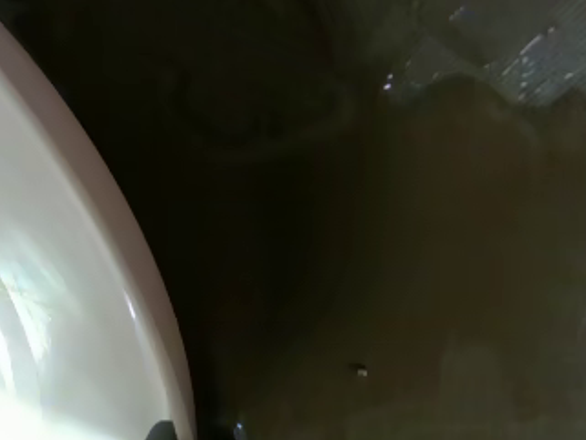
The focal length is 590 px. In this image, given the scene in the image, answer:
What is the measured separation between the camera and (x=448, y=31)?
7.1cm

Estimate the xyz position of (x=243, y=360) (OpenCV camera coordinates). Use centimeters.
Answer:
(-0.8, 2.3, 9.5)

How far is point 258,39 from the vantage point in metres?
0.074

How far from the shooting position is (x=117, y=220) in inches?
3.42

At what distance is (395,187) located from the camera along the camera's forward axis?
3.10 inches

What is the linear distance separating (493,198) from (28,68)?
65 mm

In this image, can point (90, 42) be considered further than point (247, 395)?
No

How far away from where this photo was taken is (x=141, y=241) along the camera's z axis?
0.293 feet

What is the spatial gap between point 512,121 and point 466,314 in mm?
27

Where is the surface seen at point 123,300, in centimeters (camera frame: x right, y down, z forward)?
(-2.7, 1.3, 9.0)

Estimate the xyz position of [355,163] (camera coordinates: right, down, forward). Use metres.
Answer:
(0.008, -0.007, 0.078)

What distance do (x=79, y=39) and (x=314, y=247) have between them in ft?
0.141

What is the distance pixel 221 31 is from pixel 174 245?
32 mm

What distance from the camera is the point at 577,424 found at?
0.089 meters

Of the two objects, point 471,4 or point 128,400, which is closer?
point 471,4

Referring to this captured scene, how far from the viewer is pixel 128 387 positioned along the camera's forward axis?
0.319ft

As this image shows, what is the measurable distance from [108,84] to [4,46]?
16 millimetres

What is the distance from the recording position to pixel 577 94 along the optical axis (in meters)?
0.072

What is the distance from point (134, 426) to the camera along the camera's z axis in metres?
0.100

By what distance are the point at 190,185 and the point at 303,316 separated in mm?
26
